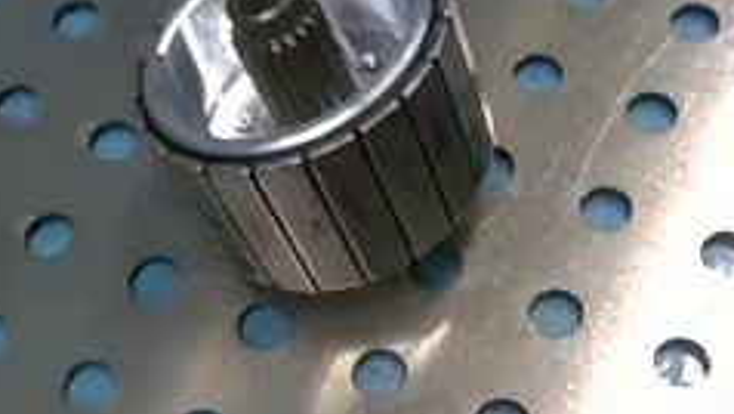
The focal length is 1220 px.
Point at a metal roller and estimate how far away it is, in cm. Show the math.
Location: (313, 94)
Opposite edges: (187, 175), (464, 47)
Apparent span = √((464 - 187)² + (175 - 47)²) = 305 px
Real span ≈ 3.1 cm
Depth = focal length · real span / apparent span = 1220 · 3.1 / 305 = 12.4 cm
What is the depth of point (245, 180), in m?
0.12
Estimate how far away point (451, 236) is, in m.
0.14
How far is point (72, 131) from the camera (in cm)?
15.4
